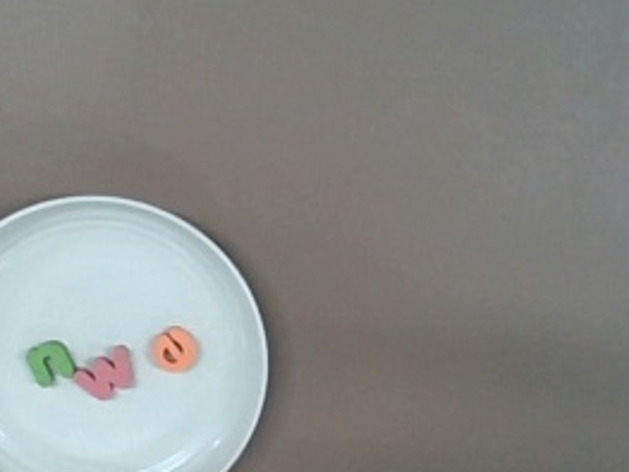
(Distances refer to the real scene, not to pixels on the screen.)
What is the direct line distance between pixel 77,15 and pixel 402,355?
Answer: 0.273 m
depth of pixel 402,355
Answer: 0.563 m
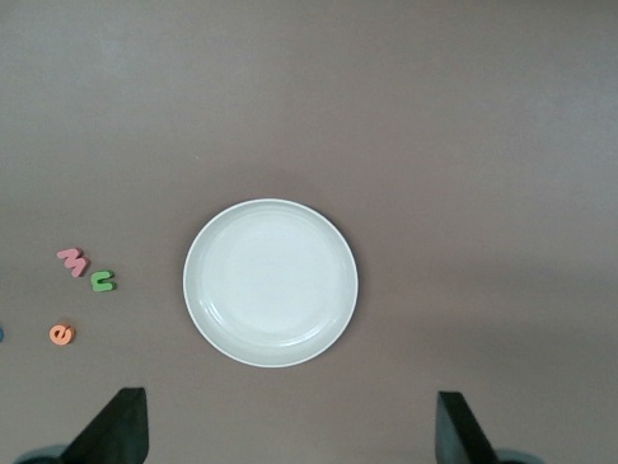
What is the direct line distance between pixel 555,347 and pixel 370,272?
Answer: 0.242 m
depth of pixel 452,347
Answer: 0.589 m
